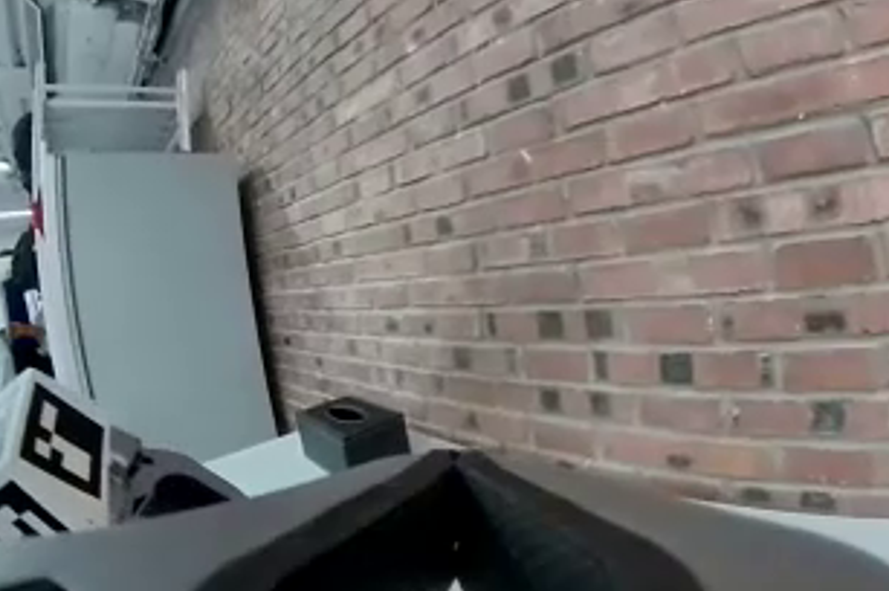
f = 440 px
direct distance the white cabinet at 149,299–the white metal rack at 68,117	122.3 cm
